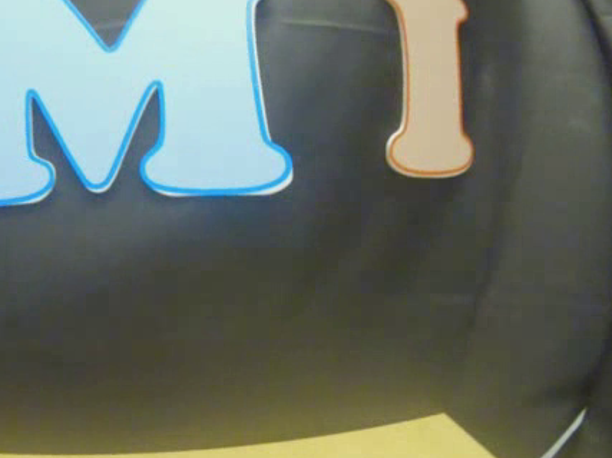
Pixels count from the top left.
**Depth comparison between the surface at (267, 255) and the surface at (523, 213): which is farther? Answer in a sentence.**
The surface at (523, 213) is the more distant one.

